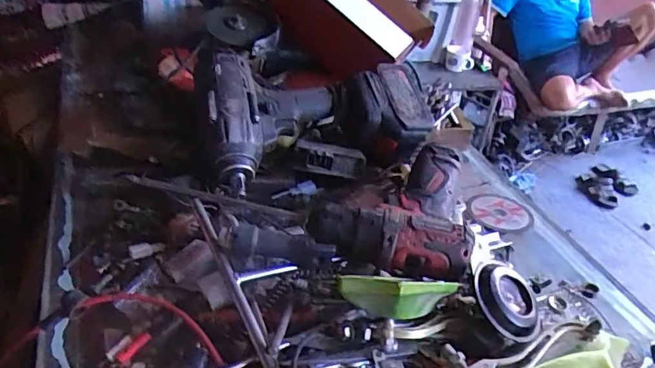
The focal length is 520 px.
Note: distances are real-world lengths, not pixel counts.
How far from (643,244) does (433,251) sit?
2.32 metres

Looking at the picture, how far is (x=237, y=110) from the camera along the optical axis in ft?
1.81

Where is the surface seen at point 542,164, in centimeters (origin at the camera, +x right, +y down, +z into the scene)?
(114.9, -10.4, 276.4)

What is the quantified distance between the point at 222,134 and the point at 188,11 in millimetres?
460

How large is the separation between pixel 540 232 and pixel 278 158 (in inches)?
12.38

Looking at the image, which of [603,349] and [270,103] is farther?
[270,103]

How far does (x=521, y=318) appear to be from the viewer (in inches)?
16.31

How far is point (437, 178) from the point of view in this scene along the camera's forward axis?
524 millimetres

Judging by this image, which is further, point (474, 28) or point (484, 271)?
point (474, 28)

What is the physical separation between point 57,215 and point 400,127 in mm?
397

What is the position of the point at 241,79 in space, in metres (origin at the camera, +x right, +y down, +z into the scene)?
(-0.097, -0.117, 0.581)

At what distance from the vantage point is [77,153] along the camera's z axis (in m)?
0.63

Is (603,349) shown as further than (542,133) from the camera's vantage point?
No

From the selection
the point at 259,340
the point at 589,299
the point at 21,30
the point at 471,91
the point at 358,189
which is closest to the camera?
the point at 259,340

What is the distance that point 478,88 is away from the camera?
2348mm

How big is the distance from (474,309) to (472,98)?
2103 millimetres

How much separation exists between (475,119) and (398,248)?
216.7cm

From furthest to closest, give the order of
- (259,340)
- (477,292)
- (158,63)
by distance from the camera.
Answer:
(158,63), (477,292), (259,340)

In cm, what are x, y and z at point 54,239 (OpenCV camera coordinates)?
(-27.5, 5.6, 52.0)

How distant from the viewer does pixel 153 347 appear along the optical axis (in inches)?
15.82

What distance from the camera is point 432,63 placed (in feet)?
7.64

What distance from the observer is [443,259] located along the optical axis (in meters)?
0.44

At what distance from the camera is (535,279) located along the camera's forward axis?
52.7 cm
